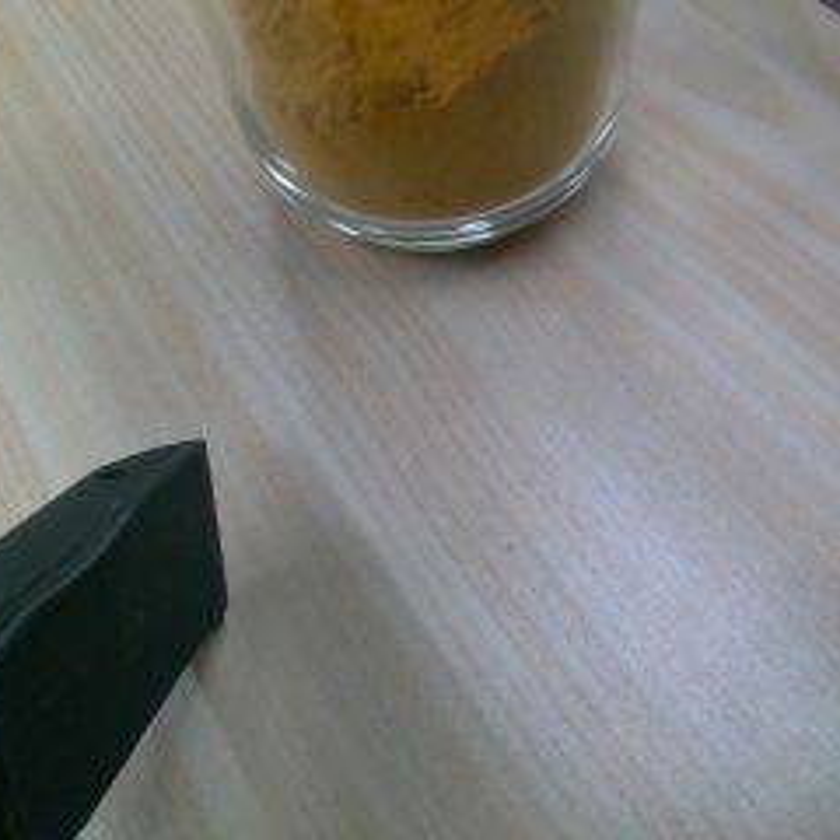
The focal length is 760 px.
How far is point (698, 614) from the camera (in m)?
0.13
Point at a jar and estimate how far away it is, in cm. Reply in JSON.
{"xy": [435, 106], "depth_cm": 13.0}
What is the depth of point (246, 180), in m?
0.18
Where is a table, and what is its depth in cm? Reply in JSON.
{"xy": [691, 435], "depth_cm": 14.8}
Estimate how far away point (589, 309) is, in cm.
16.1
